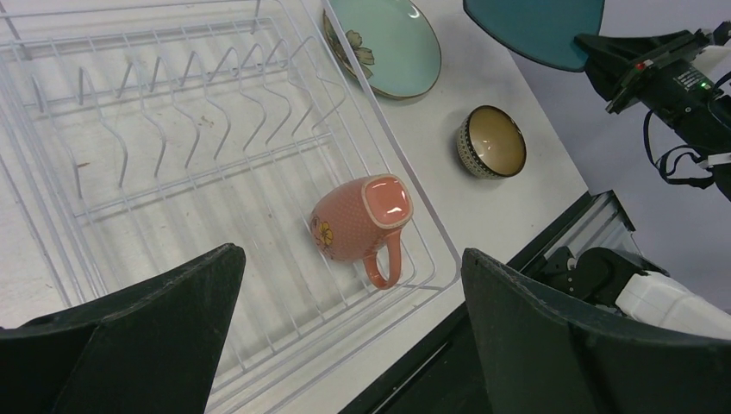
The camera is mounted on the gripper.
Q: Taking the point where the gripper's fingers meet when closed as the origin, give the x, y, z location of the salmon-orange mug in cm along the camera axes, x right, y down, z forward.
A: (0.4, -1.4, 18.1)
